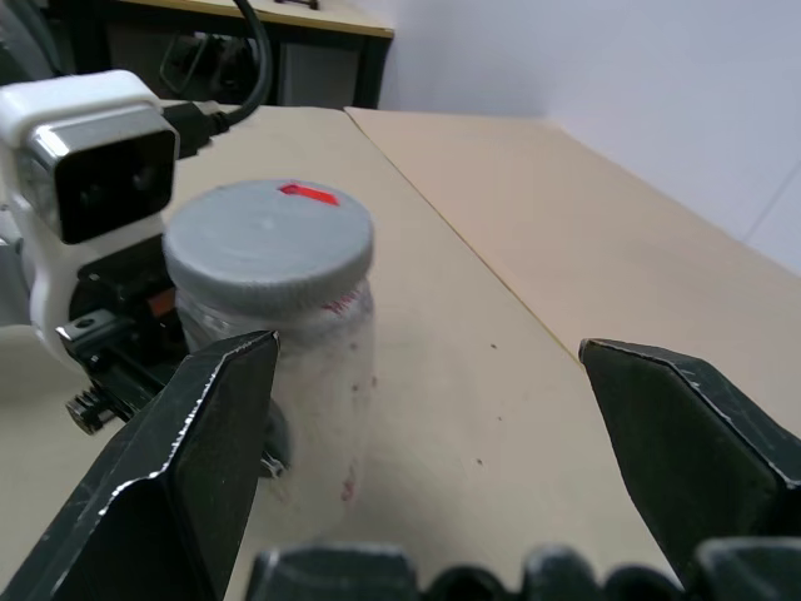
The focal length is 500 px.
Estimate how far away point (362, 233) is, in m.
0.133
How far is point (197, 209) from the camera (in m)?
0.132
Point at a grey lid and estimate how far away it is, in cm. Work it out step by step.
Pixel: (257, 249)
Opposite edges: (164, 248), (372, 248)
Apparent span = 372 - 164 = 208 px
Real span ≈ 5.2 cm
Depth = focal length × real span / apparent span = 500 × 5.2 / 208 = 12.5 cm
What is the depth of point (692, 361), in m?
0.076
